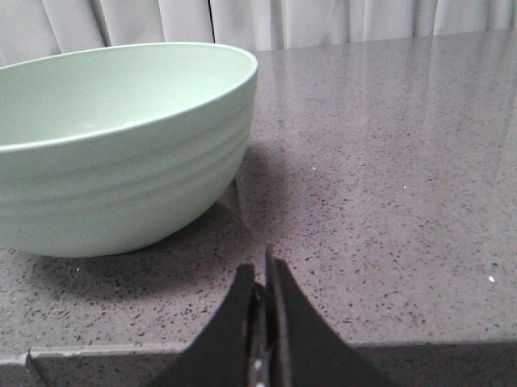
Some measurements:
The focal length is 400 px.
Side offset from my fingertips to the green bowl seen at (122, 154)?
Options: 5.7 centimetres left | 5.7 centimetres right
5.7 centimetres left
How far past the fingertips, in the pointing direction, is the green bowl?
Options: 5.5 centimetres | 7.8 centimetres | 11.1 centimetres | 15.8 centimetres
5.5 centimetres
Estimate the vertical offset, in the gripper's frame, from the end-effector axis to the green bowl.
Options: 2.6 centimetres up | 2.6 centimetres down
2.6 centimetres up
